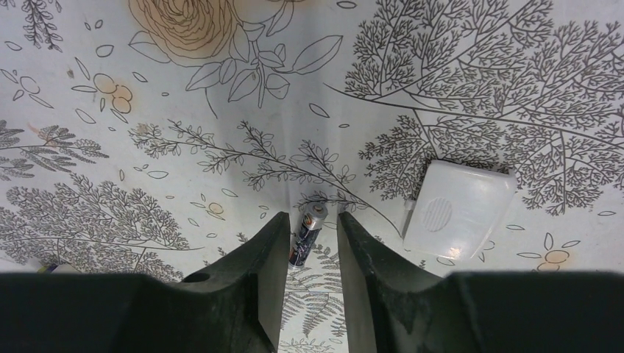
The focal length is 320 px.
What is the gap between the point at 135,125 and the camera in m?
0.14

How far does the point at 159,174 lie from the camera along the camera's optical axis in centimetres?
15.4

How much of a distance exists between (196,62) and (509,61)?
0.356 feet

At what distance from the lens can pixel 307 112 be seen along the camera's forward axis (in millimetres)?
123

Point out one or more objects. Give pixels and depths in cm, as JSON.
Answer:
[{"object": "floral-print table cover", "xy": [147, 147], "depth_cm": 14.5}, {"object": "white rectangular plastic plate", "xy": [458, 209], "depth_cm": 13.1}]

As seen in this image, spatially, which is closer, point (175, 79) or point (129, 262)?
point (175, 79)

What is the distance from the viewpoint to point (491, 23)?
0.315 ft

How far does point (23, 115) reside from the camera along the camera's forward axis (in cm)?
14.6

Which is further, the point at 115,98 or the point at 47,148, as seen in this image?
the point at 47,148

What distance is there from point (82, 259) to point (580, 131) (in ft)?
0.91

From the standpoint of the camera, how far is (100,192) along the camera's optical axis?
0.551ft

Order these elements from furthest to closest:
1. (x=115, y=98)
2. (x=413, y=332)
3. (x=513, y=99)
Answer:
(x=115, y=98)
(x=513, y=99)
(x=413, y=332)

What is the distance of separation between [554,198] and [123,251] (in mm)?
230

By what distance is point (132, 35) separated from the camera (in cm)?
11.6

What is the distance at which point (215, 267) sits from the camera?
0.08 meters

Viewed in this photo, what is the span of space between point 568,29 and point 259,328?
0.12 metres

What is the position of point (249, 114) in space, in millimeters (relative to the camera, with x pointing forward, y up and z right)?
(127, 26, -26)

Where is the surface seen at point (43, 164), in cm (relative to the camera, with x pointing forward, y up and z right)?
(16.2, 0.8, -14.0)
